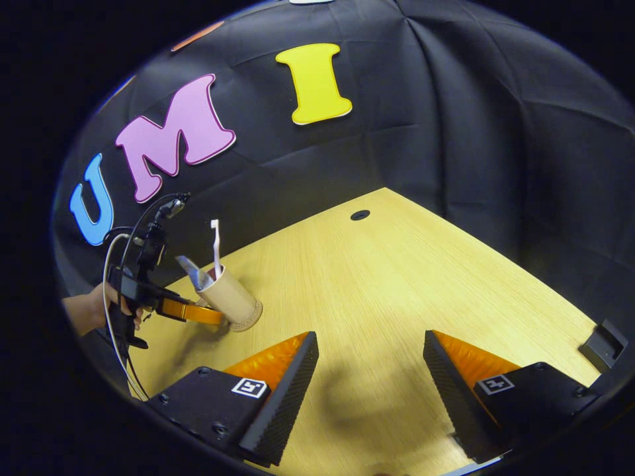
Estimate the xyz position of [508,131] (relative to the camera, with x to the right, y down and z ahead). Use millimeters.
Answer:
(392, -278, 262)

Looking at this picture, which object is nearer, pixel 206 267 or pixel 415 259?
pixel 415 259

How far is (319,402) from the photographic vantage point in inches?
6.60

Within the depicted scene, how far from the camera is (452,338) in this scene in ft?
0.335

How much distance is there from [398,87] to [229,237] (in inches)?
26.52

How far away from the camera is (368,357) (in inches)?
7.89

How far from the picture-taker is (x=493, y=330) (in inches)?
5.85

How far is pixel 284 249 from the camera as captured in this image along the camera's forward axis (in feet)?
1.691

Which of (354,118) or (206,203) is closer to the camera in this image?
(354,118)

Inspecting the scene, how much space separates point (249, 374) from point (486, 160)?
1.913ft

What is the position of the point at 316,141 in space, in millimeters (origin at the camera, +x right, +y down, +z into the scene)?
(-13, -274, 490)

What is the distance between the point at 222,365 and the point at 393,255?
35.8 centimetres

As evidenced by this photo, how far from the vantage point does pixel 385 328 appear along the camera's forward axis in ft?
0.740

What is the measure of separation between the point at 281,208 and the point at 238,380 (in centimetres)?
55.0

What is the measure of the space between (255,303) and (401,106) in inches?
24.41

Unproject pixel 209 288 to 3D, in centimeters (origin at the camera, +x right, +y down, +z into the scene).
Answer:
(-17.1, 8.4, 29.0)

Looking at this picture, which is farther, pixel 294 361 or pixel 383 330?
pixel 383 330

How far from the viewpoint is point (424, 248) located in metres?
0.318

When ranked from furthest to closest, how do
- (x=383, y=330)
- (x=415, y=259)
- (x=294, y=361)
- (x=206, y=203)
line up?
(x=206, y=203) > (x=415, y=259) > (x=383, y=330) > (x=294, y=361)

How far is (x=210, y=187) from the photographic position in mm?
507

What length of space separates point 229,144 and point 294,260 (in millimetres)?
360

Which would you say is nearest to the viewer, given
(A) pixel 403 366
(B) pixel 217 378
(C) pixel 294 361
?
(B) pixel 217 378

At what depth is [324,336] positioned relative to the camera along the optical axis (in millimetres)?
253
